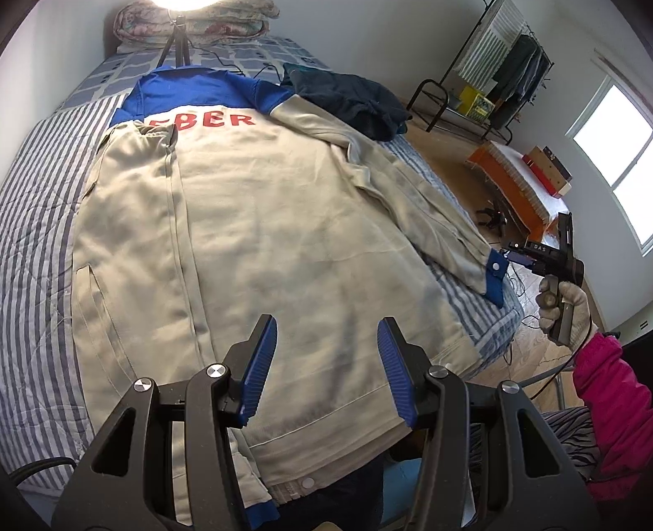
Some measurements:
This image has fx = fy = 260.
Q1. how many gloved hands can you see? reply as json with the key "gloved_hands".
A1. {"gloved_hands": 1}

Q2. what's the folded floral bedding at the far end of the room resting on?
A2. it's resting on the far end of the bed, behind the lit lamp.

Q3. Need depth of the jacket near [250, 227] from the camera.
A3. about 28.5 cm

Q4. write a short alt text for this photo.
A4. a beige and blue jacket lies spread out on a striped bed while a gloved hand holds a black gripper device nearby.

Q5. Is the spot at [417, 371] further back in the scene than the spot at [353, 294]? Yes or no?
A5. no

